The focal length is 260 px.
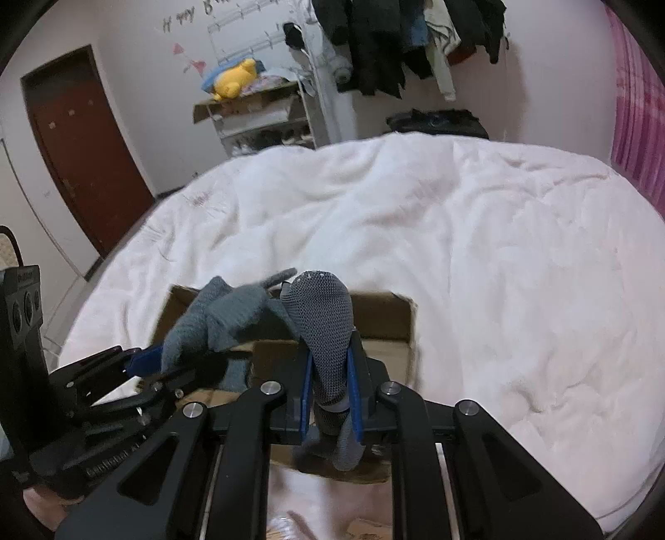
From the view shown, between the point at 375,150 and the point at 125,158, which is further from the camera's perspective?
the point at 125,158

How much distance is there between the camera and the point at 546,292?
0.835 feet

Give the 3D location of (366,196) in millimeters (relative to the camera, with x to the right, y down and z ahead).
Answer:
(55, -120, 380)

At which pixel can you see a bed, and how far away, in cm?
(478, 232), 35.0 cm

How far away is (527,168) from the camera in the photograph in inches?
17.45

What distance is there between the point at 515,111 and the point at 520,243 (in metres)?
1.556

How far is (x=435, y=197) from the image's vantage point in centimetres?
36.1

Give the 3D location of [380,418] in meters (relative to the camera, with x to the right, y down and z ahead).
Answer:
(0.015, 0.044, 0.068)

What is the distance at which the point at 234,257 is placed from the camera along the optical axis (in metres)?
0.403

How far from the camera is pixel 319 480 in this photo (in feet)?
0.521

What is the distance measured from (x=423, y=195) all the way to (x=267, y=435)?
1.220 ft

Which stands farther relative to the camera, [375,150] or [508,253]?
[375,150]

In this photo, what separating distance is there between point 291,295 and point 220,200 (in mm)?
564

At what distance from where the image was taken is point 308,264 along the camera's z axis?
350 mm

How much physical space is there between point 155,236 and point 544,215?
864 millimetres

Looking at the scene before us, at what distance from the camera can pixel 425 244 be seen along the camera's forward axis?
31.6 centimetres

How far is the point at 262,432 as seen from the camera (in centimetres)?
5.9

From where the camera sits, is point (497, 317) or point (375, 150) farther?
point (375, 150)
